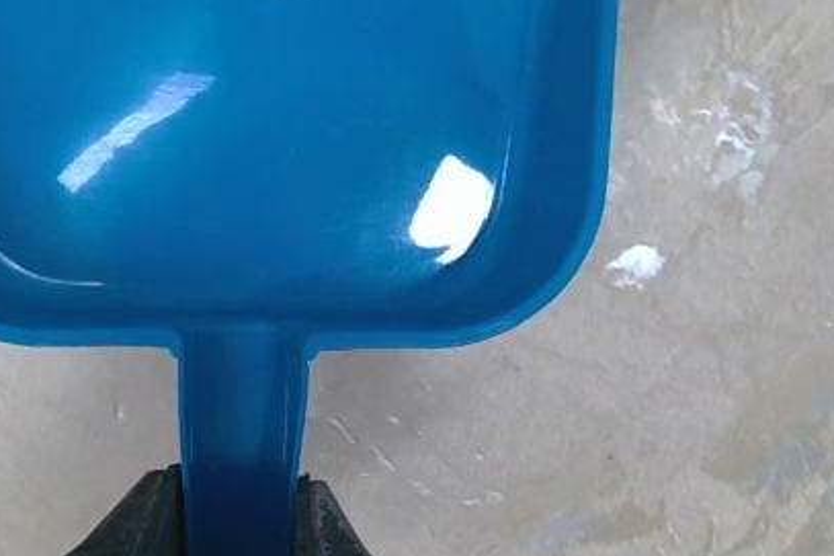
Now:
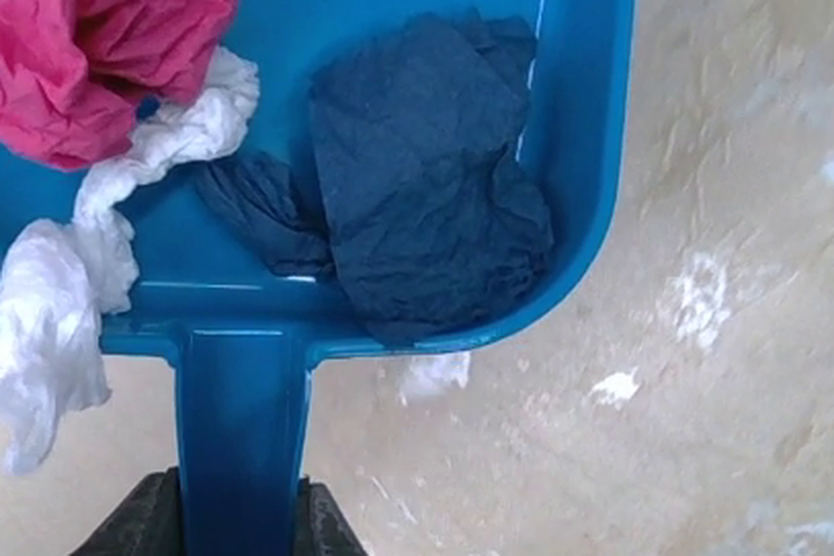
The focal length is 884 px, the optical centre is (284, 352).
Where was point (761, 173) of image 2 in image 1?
out of view
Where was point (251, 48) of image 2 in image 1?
out of view
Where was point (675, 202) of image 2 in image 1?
[699, 1]
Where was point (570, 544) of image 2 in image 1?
[591, 471]
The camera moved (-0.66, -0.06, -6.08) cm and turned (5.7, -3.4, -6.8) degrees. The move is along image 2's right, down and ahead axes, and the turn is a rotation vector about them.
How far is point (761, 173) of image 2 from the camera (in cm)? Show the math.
Match in image 1: out of view, so can't triangulate
Depth ~ 22.2 cm
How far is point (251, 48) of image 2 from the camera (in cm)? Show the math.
Match in image 1: out of view, so can't triangulate
Depth ~ 14.5 cm
